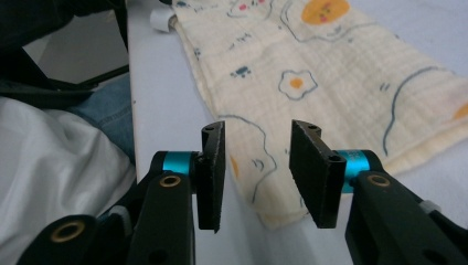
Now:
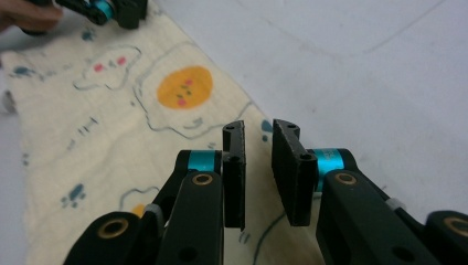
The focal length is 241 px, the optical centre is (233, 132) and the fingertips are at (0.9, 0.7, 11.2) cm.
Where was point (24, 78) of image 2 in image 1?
[185, 8]
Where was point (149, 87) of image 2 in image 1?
[293, 15]
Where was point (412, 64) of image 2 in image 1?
out of view
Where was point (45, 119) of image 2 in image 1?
[205, 33]
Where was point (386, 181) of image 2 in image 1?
out of view
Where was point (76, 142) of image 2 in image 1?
[236, 45]
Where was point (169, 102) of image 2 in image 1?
[313, 21]
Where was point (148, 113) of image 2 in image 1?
[294, 32]
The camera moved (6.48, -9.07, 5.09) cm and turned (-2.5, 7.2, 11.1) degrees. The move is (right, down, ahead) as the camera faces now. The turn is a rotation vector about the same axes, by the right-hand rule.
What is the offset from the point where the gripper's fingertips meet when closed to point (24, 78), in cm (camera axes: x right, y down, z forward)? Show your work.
In image 1: (185, 8)
Lens distortion: small
Without the rotation = (185, 8) rotated by (2.5, -7.2, -11.1) degrees = (125, 4)
Shift in x = 125 − 24 = 101 px
Pixels from centre = 125 − 233 = -108 px
Depth = (focal length × move right − pixels from centre × move ahead) ÷ shift = (241 × 6.48 − (-108) × 5.09) ÷ 101 = (1561.68 − (-549.72)) ÷ 101 = 2111.4 ÷ 101 = 20.9 cm
Right of the camera ≈ -18.3 cm
Down from the camera ≈ -4.7 cm
Offset = (right, down, depth) − fingertips = (-18.3, -4.7, 20.9) − (0.9, 0.7, 11.2) = (-19.2, -5.4, 9.7) cm
Between the fingers? no
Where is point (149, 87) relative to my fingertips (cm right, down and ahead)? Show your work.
In image 1: (293, 15)
Lens distortion: small
Without the rotation = (293, 15) rotated by (2.5, -7.2, -11.1) degrees = (238, -3)
Shift in y = -3 − 87 = -90 px
Pixels from centre = -3 − 132 = -135 px
Depth = (focal length × move down − pixels from centre × move ahead) ÷ shift = (241 × (-9.07) − (-135) × 5.09) ÷ (-90) = (-2185.87 − (-687.15)) ÷ (-90) = -1498.72 ÷ (-90) = 16.7 cm
Right of the camera = (x − centre x) × depth ÷ focal length = (149 − 233) × 16.7 ÷ 241 = -5.8 cm
Down from the camera = (y − centre y) × depth ÷ focal length = (87 − 132) × 16.7 ÷ 241 = -3.1 cm
Offset = (right, down, depth) − fingertips = (-5.8, -3.1, 16.7) − (0.9, 0.7, 11.2) = (-6.7, -3.8, 5.5) cm
Between the fingers? no
